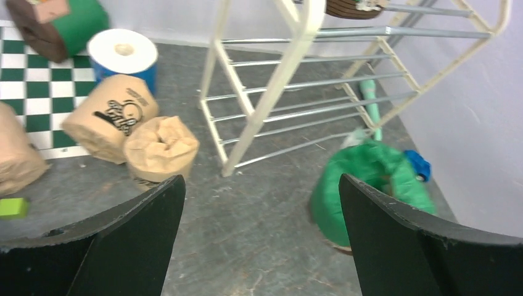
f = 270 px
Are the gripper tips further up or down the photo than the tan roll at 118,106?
down
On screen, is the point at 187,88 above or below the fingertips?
above
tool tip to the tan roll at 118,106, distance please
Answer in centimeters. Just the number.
37.1
